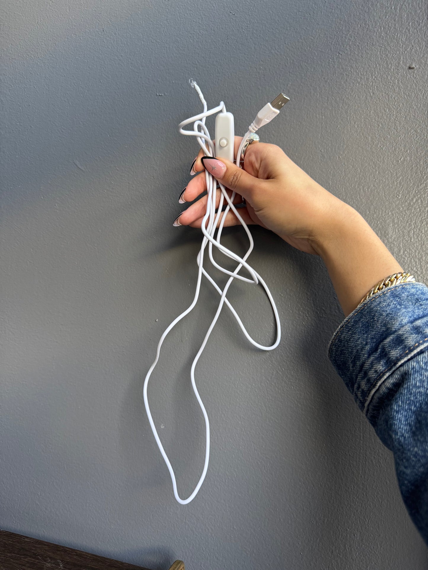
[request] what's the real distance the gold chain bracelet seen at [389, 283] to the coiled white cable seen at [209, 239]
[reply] ~16.5 centimeters
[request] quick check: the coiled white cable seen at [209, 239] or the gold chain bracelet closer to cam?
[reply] The gold chain bracelet
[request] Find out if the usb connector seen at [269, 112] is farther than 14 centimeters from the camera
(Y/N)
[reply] Y
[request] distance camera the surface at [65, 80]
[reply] ~48.2 centimeters
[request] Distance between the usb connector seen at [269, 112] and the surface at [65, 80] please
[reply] ~27.9 centimeters
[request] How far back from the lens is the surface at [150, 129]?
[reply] ~44.9 centimeters
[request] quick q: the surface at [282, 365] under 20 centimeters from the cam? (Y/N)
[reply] N
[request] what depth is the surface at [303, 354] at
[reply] ~39.9 centimeters
